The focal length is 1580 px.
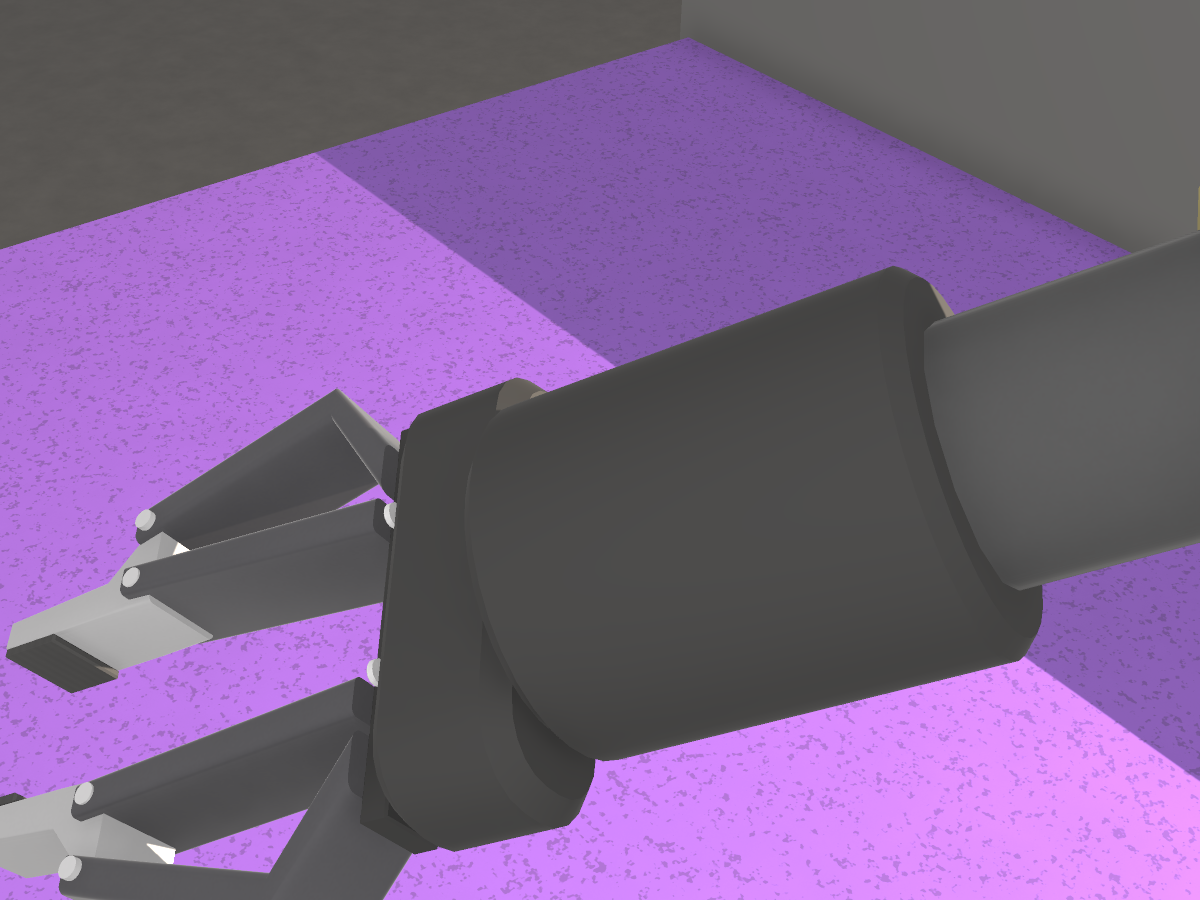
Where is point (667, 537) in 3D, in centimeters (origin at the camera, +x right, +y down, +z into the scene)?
(1.0, 1.4, 24.5)

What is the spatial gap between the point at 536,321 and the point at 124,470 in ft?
0.97

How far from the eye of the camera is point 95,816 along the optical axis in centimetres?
30.8

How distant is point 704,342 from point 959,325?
4.2 cm

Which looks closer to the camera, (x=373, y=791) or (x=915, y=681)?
(x=915, y=681)

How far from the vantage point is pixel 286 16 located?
3.57 meters

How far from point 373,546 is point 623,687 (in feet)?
0.25

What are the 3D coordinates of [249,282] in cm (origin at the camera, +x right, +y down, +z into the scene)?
(-24.8, -11.8, 111.7)

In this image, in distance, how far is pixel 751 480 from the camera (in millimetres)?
239

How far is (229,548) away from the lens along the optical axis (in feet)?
1.07

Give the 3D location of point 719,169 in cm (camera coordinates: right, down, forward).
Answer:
(9.6, -22.6, 127.1)

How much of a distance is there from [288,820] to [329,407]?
450 mm

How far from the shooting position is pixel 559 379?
1.03m

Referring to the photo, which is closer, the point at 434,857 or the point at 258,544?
the point at 258,544

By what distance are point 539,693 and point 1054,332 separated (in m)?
0.10

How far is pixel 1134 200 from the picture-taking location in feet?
3.80

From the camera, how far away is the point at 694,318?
1092mm

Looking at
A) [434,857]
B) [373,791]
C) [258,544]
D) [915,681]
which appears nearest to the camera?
[915,681]

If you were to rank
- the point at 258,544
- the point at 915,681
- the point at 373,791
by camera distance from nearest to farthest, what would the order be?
the point at 915,681 < the point at 373,791 < the point at 258,544

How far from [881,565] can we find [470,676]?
74 millimetres

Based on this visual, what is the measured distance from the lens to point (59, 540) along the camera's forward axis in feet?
2.92

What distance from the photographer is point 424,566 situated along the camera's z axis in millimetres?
285
